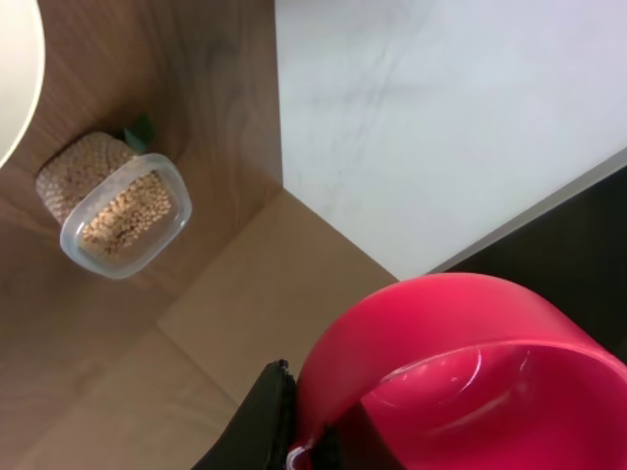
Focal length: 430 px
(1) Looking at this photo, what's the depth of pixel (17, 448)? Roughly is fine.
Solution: 77 cm
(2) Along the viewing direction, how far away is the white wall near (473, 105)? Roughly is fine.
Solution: 40 cm
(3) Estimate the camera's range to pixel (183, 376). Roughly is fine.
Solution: 84 cm
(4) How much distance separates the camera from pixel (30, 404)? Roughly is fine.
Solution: 68 cm
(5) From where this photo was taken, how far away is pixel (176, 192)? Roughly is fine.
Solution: 44 cm
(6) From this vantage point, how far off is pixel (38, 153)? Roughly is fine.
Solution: 35 cm
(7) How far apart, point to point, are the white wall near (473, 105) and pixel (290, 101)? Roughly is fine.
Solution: 31 cm
